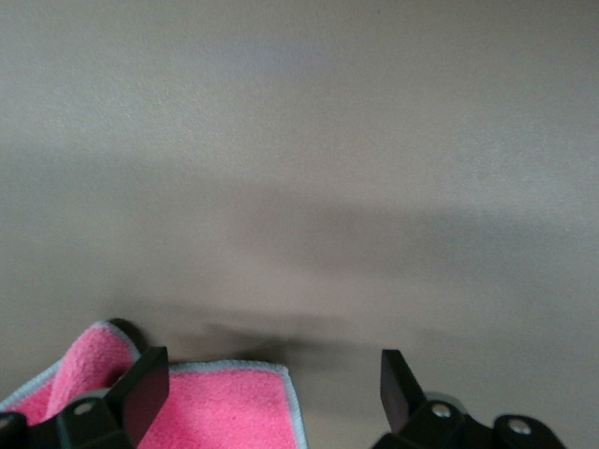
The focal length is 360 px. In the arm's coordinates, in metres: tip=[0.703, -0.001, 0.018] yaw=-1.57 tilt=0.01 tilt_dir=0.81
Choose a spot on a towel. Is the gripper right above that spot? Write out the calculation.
Towel: pixel (229, 404)
Spot straight below the gripper: (280, 338)
Offset right in the picture ≈ -0.027 m
Offset up in the picture ≈ -0.034 m
Picture right, in the arm's axes = (cos(yaw), sin(yaw)) = (cos(-1.57), sin(-1.57)) = (0.001, -1.000)
Picture up, in the arm's axes = (-sin(yaw), cos(yaw)) = (1.000, 0.001)
Move = offset right * picture right + offset up * picture up = -0.027 * (0.001, -1.000) + (-0.034) * (1.000, 0.001) = (-0.034, 0.027) m
Goal = tip + move = (0.703, -0.001) + (-0.034, 0.027) = (0.669, 0.026) m
Length of the move = sqrt((-0.034)^2 + 0.027^2) = 0.043 m
Lined up (within 0.02 m)? 0.043 >= 0.02, so no
